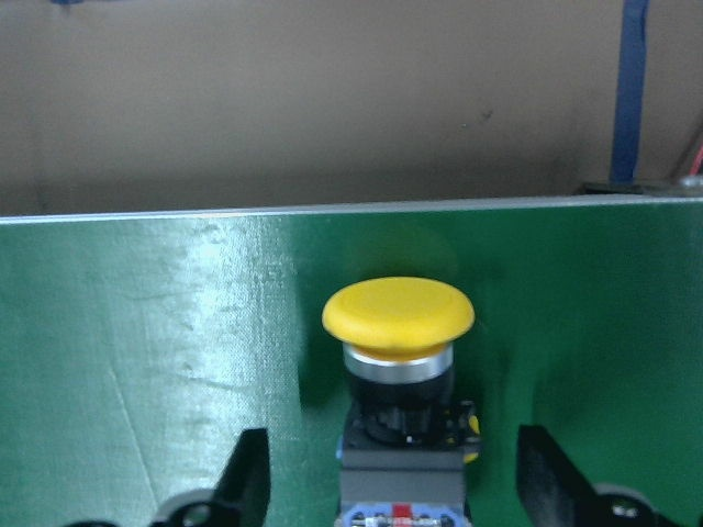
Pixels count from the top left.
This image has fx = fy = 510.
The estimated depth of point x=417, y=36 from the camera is 20cm.
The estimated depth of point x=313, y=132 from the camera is 22cm.
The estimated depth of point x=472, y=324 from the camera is 16cm.
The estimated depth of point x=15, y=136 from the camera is 23cm.
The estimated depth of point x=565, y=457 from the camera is 13cm.
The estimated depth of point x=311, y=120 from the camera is 21cm.
